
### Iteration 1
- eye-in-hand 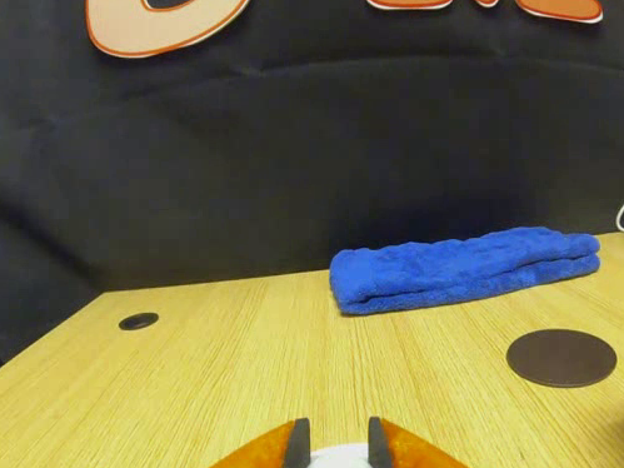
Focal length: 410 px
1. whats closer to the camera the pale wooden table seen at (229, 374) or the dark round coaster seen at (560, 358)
That's the dark round coaster.
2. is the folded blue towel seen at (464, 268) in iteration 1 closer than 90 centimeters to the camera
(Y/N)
Y.
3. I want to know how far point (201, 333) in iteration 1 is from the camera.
About 44.3 centimeters from the camera.

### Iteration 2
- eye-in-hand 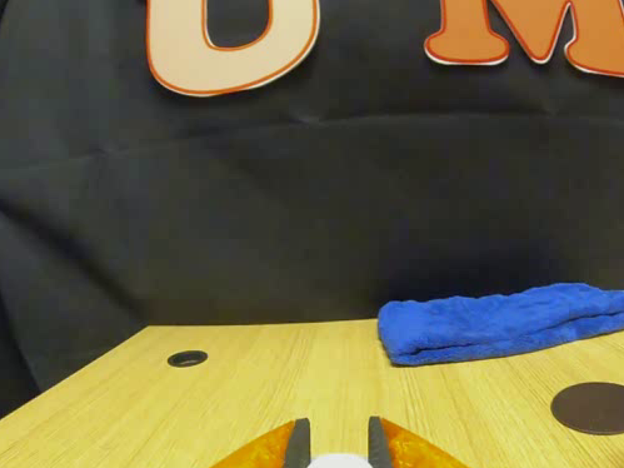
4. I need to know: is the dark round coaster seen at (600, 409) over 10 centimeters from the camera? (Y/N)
Y.
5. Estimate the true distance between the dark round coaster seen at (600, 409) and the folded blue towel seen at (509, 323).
Looks like 19.8 centimeters.
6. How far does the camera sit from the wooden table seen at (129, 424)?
31.8 centimeters.
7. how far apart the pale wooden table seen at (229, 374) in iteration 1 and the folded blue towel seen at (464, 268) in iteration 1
Approximately 30.0 centimeters.

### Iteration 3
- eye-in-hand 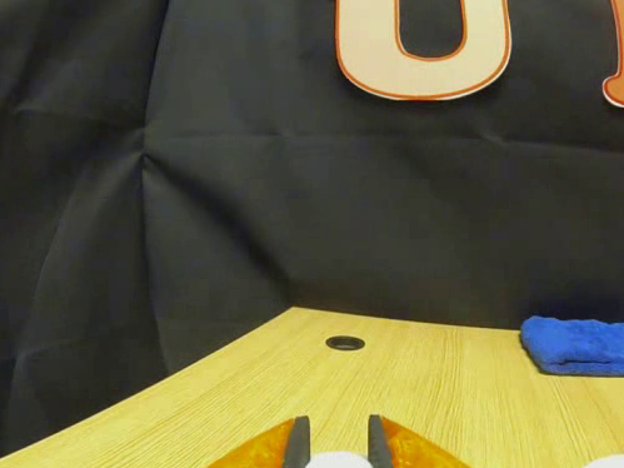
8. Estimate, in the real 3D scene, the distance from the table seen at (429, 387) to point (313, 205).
Close to 38.1 centimeters.
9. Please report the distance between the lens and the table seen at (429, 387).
Close to 40.9 centimeters.
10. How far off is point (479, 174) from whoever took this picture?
That's 55.8 centimeters.

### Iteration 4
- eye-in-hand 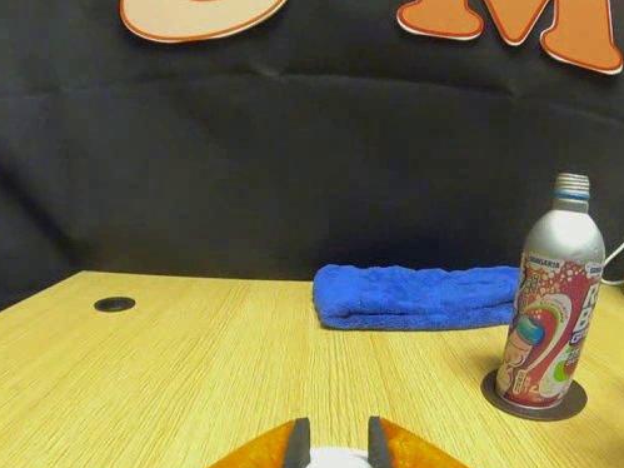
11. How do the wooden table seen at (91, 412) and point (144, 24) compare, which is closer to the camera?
The wooden table seen at (91, 412), it seems.
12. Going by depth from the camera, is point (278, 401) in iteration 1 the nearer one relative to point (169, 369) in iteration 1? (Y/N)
Y.
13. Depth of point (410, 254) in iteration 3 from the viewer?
It's about 62.5 centimeters away.
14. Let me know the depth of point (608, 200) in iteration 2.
Point (608, 200) in iteration 2 sits about 48.1 centimeters away.
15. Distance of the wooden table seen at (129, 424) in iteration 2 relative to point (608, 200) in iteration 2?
Approximately 69.9 centimeters.
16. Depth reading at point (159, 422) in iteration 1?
The camera is 26.5 centimeters from point (159, 422) in iteration 1.
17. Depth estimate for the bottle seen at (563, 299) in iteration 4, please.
Depth: 23.0 centimeters.
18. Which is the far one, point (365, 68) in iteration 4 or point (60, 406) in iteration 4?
It's point (365, 68) in iteration 4.
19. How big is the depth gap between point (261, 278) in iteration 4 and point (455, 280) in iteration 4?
10.7 centimeters more distance.
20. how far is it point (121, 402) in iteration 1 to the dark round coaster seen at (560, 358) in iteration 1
It's about 37.6 centimeters.
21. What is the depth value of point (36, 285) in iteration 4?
That's 58.1 centimeters.
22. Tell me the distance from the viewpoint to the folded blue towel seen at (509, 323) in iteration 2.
Approximately 43.7 centimeters.
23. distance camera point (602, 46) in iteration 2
Roughly 40.6 centimeters.
